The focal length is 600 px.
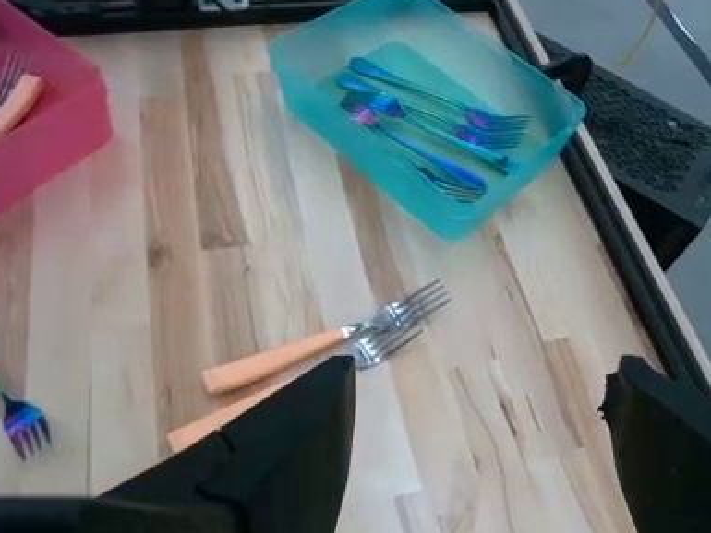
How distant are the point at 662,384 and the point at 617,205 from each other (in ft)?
1.760

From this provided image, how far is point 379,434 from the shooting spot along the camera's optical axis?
44.7cm

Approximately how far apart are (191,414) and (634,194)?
2.637 ft

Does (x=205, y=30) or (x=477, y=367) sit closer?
(x=477, y=367)

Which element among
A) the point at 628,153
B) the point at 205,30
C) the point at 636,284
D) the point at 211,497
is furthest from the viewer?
the point at 628,153

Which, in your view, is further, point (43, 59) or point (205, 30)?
point (205, 30)

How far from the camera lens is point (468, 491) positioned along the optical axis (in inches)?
16.77

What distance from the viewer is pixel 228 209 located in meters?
0.553

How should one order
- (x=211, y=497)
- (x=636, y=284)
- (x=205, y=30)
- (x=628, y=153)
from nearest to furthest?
(x=211, y=497) → (x=636, y=284) → (x=205, y=30) → (x=628, y=153)

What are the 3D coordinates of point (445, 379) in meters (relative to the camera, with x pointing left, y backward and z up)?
(-0.073, -0.473, -0.090)

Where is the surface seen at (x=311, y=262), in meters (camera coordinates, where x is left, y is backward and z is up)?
(0.037, -0.525, 0.003)

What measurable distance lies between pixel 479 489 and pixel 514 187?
268 mm

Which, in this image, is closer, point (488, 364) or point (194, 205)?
point (488, 364)

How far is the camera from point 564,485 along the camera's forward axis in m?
0.429

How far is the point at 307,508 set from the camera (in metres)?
0.080

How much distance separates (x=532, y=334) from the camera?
49.7 centimetres

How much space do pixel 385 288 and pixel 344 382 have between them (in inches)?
16.55

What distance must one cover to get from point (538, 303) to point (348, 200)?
0.650ft

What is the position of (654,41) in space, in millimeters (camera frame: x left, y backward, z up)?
(-1176, -2252, 888)

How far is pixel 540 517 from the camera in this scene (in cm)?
41.7

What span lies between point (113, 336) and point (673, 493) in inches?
18.40

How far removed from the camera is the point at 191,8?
669 mm

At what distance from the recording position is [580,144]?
599 mm
